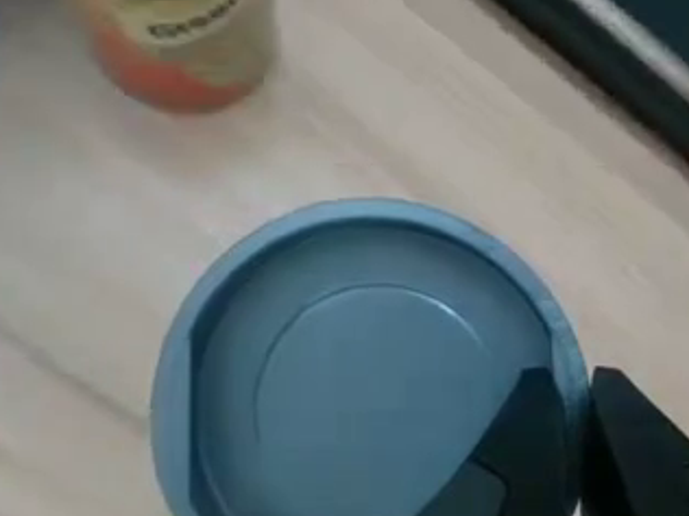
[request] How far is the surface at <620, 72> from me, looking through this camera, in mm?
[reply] About 360mm.
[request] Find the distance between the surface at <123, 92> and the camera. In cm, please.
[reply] Estimated at 34.5cm.
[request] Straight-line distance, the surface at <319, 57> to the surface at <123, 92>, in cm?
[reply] That's roughly 8.9cm.
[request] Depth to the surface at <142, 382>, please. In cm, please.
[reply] 32.4cm or so.
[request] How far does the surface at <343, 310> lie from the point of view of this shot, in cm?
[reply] 12.1cm or so.
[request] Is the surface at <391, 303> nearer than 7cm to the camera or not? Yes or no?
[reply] No.
